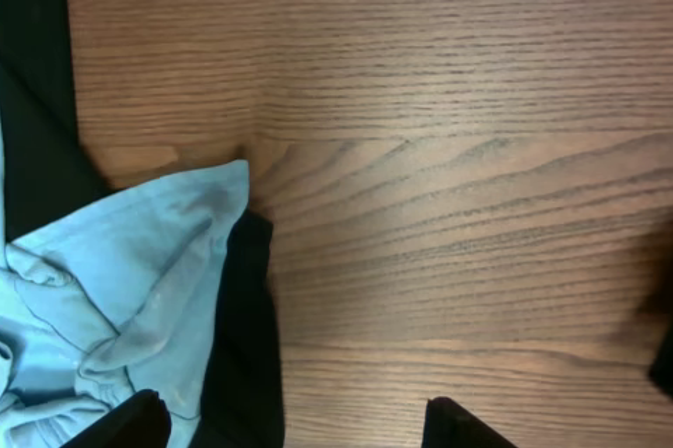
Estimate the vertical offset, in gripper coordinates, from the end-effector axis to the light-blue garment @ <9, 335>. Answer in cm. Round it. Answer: down: 10
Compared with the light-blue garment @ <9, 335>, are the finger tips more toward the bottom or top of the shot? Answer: bottom
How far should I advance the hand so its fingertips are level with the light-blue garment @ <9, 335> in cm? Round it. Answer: 16
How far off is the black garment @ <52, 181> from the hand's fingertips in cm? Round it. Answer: 23
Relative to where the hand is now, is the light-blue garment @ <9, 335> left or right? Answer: left
